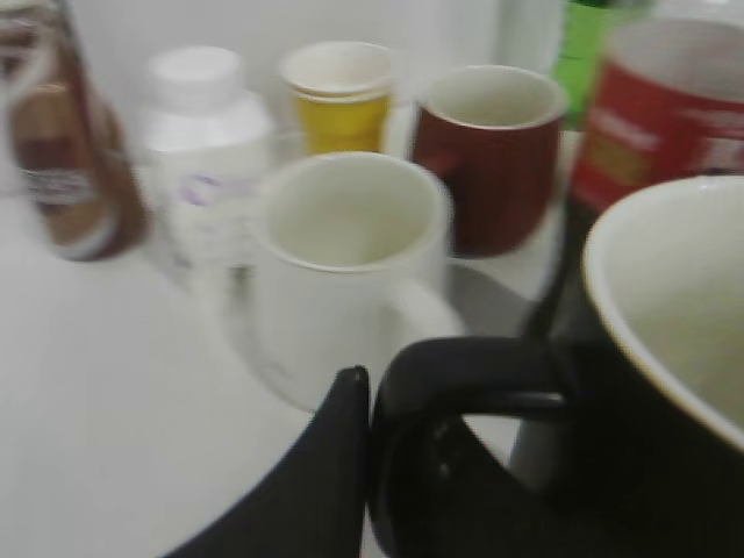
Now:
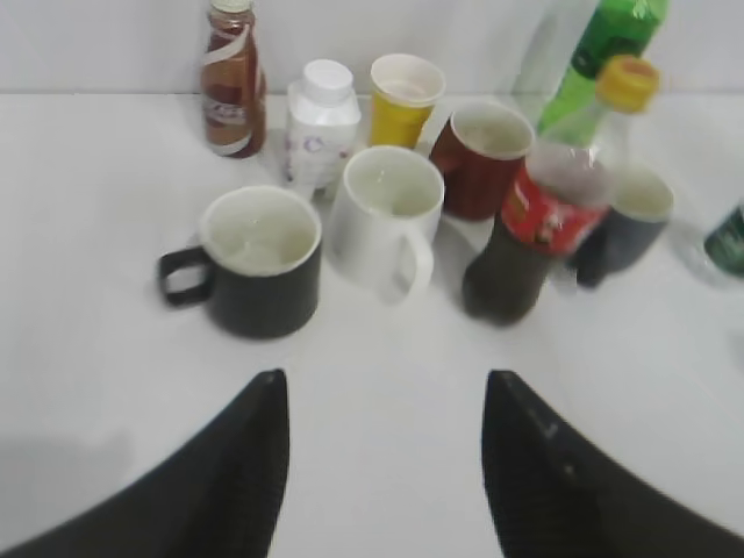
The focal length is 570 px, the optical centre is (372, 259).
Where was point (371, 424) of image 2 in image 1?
out of view
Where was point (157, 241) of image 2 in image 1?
out of view
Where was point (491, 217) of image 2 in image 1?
[531, 236]
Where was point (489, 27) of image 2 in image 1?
out of view
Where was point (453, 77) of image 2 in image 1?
[411, 73]
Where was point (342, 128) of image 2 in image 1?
[243, 148]
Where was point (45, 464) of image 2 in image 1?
out of view
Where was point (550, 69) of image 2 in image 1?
[536, 31]
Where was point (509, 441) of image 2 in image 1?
on the gripper
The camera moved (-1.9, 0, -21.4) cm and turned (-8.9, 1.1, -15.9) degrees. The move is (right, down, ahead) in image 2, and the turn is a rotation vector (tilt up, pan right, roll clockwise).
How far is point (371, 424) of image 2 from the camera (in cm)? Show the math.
In image 1: out of view, so can't triangulate
Depth ≈ 40.6 cm
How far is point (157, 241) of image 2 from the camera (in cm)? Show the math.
In image 1: out of view, so can't triangulate
Depth ≈ 47.6 cm
